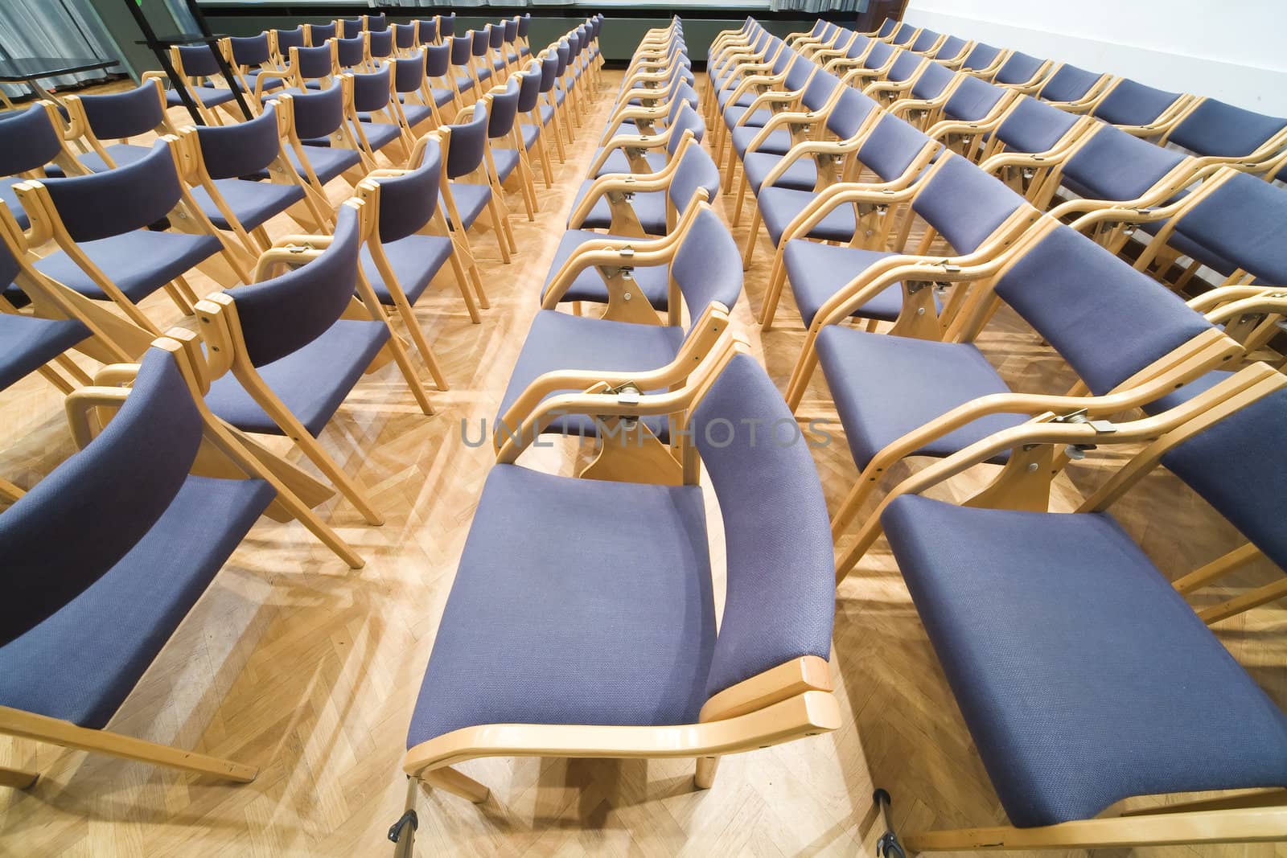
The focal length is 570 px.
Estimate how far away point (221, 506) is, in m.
0.962
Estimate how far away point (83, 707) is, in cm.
73.2
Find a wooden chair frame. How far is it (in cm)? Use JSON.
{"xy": [254, 382], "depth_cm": 98.5}
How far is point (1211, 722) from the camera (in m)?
0.745
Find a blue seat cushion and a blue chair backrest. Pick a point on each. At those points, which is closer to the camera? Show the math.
Blue seat cushion: pixel (572, 609), depth ≈ 82.9 cm
Blue chair backrest: pixel (765, 527), depth ≈ 67.0 cm
Compare the depths: 67.0 < 82.9
Answer: blue chair backrest
